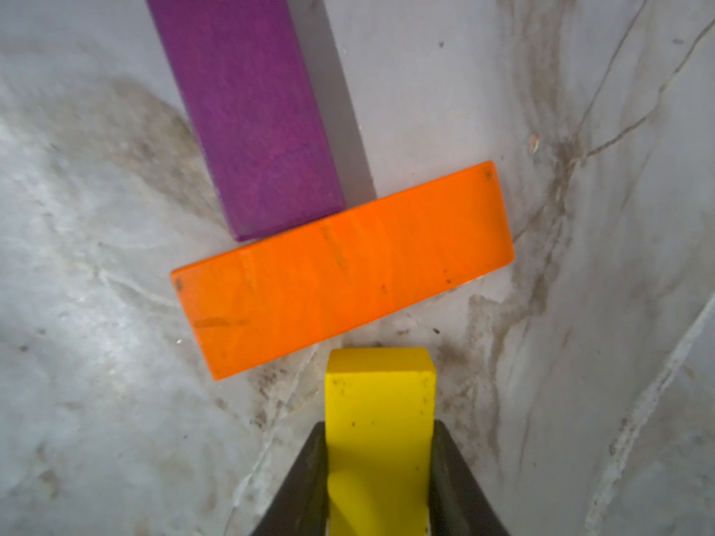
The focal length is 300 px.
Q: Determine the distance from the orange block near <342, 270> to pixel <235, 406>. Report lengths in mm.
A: 54 mm
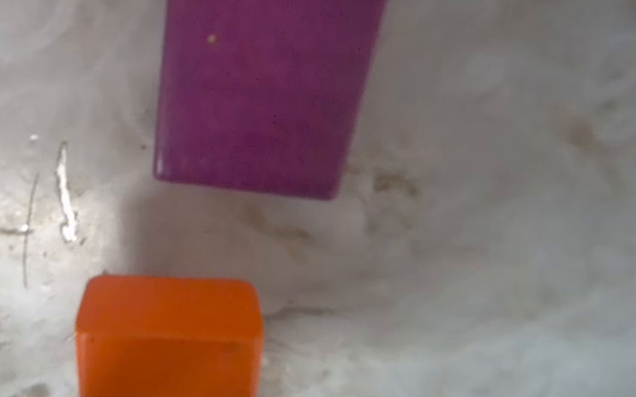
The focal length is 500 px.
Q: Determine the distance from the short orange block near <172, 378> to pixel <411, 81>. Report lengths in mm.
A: 59 mm
